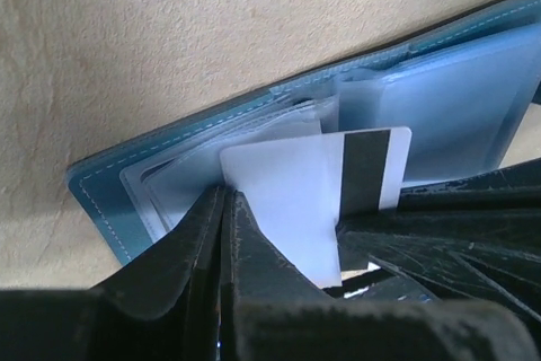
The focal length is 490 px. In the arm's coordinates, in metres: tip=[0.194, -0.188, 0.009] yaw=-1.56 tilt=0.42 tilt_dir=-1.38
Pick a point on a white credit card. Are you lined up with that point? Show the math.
White credit card: pixel (317, 178)
Where the gripper would land: (215, 181)
Error right in the image ≈ 0.028 m
Error up in the image ≈ 0.003 m
Image right, in the arm's axes = (cos(yaw), sin(yaw)) = (cos(-1.56), sin(-1.56)) = (0.011, -1.000)
Image up, in the arm's axes = (-sin(yaw), cos(yaw)) = (1.000, 0.011)
Move = error right × image right + error up × image up = 0.028 × (0.011, -1.000) + 0.003 × (1.000, 0.011) = (0.003, -0.028) m
Goal = tip + move = (0.194, -0.188) + (0.003, -0.028) = (0.197, -0.216) m
Length of the move = √(0.003² + (-0.028)²) = 0.028 m
Lined up (within 0.02 m)? 0.028 ≥ 0.02, so no
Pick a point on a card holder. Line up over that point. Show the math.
Card holder: pixel (94, 182)
Where the gripper would land: (215, 181)
Error right in the image ≈ -0.035 m
Error up in the image ≈ 0.022 m
Image right, in the arm's axes = (cos(yaw), sin(yaw)) = (cos(-1.56), sin(-1.56)) = (0.011, -1.000)
Image up, in the arm's axes = (-sin(yaw), cos(yaw)) = (1.000, 0.011)
Move = error right × image right + error up × image up = -0.035 × (0.011, -1.000) + 0.022 × (1.000, 0.011) = (0.022, 0.035) m
Goal = tip + move = (0.194, -0.188) + (0.022, 0.035) = (0.216, -0.153) m
Length of the move = √(0.022² + 0.035²) = 0.041 m
Lined up already (within 0.02 m)? 0.041 ≥ 0.02, so no
